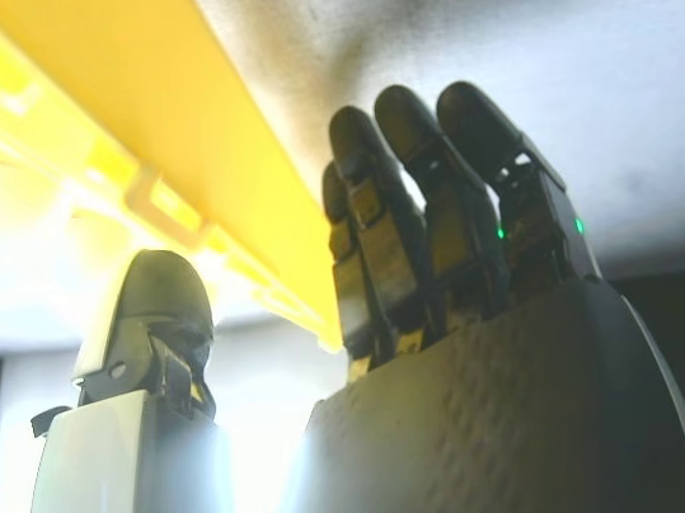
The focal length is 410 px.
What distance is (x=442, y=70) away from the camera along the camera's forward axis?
0.148 meters

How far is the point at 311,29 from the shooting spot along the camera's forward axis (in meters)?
0.134

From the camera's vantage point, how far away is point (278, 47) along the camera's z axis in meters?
0.139

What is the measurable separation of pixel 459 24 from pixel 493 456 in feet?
0.422

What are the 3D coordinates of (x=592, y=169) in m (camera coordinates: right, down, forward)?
(0.132, -0.046, 0.207)

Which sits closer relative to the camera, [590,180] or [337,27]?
[337,27]

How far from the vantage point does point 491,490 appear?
5.7 cm

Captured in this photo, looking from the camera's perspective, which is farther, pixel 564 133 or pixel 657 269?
pixel 657 269

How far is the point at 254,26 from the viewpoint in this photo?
0.132 m

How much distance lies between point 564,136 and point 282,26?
0.429 feet

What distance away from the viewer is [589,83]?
15.3 centimetres

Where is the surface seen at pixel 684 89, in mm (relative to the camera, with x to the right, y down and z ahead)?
(139, -68, 155)

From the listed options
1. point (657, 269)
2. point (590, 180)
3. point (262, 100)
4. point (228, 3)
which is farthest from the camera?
point (657, 269)

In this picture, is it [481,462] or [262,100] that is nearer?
[481,462]

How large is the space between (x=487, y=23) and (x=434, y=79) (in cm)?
2.6

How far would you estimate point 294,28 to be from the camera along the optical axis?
0.134 metres

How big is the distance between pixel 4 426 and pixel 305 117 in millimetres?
584

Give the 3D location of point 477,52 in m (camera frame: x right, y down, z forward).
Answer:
(0.047, -0.071, 0.141)

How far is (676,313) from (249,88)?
416 mm

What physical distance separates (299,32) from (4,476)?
0.625 meters

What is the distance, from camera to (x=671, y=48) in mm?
138

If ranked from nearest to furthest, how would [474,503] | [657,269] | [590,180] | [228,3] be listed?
[474,503], [228,3], [590,180], [657,269]

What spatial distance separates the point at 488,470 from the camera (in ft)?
0.192
